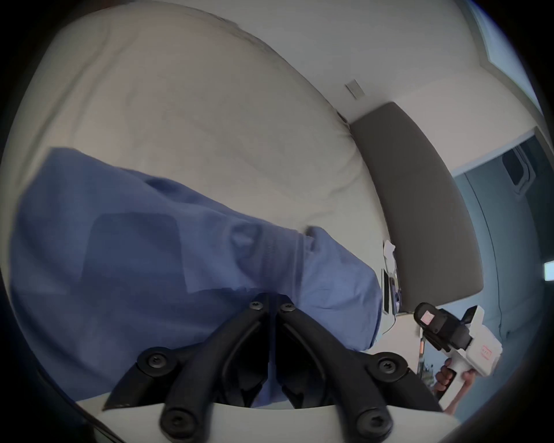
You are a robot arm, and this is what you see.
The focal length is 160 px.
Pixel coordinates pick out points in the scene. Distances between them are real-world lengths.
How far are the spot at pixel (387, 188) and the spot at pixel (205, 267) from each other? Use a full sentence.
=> The estimated distance from the spot at pixel (205, 267) to the spot at pixel (387, 188) is 106.7 cm.
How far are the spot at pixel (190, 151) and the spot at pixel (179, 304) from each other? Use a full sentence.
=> The estimated distance from the spot at pixel (179, 304) to the spot at pixel (190, 151) is 13.4 cm.
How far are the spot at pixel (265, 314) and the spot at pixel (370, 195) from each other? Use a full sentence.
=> The estimated distance from the spot at pixel (370, 195) to the spot at pixel (265, 314) is 78.7 cm.
